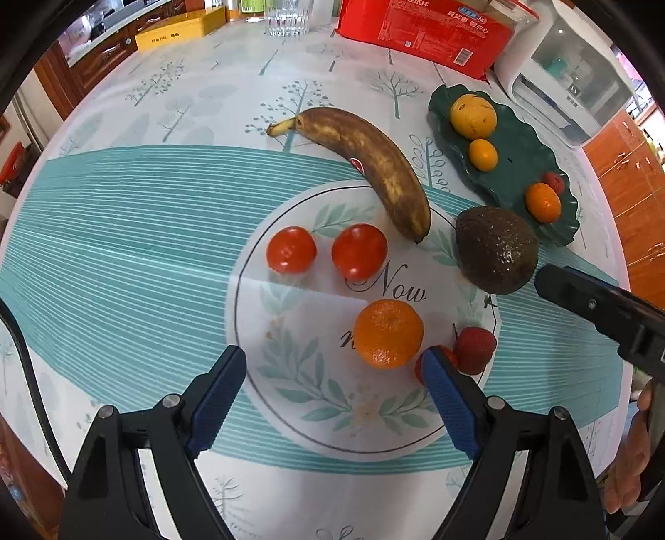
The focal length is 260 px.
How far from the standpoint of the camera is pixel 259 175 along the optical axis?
0.599 ft

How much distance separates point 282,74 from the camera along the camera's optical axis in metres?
0.228

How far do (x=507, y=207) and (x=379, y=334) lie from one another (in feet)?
0.607

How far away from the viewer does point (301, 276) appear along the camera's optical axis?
0.166 m

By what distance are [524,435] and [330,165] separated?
0.212 meters

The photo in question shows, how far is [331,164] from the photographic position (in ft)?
0.637

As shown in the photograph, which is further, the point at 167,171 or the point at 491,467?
the point at 167,171

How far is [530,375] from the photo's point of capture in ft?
0.557

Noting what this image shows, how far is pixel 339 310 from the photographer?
16.3cm

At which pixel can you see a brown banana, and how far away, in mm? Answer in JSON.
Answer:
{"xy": [374, 166], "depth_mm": 167}

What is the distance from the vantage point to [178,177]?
0.173m

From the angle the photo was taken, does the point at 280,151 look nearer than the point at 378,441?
No

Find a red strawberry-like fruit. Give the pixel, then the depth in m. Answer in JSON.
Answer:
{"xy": [476, 349], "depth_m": 0.141}

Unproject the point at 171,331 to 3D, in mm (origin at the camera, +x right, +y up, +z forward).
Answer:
(-105, -33, 143)

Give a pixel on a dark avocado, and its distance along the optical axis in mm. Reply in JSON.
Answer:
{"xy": [495, 249], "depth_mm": 140}

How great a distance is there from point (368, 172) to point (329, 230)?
0.172 feet

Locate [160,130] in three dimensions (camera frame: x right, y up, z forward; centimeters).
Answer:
(-17.6, 15.6, 18.5)

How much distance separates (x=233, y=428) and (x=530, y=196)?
0.335 m

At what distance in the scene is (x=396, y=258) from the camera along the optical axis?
179 mm
